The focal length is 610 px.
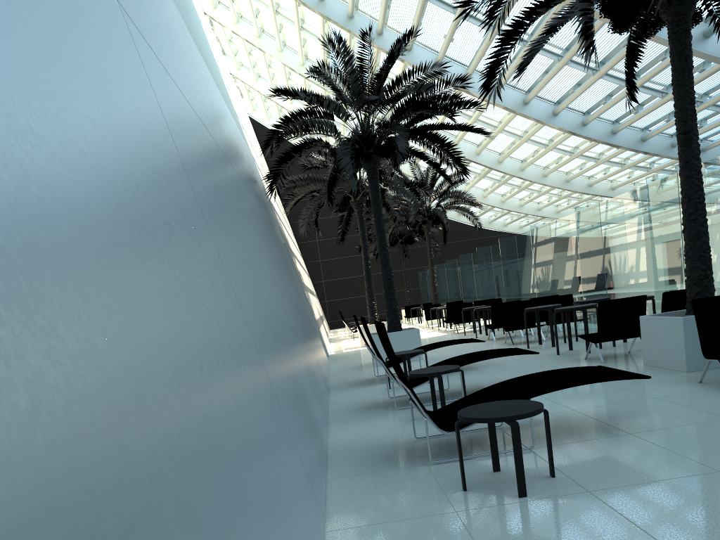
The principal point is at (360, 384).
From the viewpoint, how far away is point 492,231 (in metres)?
37.4

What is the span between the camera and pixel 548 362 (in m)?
9.63

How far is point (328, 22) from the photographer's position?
19917 mm

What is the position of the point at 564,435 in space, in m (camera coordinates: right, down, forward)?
(1.71, 0.43, 5.11)

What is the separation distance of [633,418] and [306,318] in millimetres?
7370

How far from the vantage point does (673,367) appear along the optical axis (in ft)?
24.2

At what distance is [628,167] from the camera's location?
21.6 metres

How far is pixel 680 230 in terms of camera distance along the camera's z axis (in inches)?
384

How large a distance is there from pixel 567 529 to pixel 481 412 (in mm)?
1009

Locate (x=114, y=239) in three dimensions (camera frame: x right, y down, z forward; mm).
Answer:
(-705, -415, 1759)

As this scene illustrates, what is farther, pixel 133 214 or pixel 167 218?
pixel 167 218

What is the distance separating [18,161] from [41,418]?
641 mm

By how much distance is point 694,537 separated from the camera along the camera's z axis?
9.59 ft

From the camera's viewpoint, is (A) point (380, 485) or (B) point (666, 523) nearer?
(B) point (666, 523)

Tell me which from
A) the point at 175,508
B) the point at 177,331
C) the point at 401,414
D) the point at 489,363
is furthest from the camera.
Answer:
the point at 489,363

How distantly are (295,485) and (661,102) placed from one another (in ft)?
55.6

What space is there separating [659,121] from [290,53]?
45.0ft

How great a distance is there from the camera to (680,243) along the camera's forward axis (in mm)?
9786

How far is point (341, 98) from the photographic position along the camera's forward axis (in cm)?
1175

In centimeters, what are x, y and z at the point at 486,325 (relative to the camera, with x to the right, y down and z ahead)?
(315, -145, 1528)

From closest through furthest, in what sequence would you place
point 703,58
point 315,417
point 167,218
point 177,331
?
point 177,331 < point 167,218 < point 315,417 < point 703,58

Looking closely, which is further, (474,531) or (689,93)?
(689,93)

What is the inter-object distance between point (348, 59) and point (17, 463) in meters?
12.2
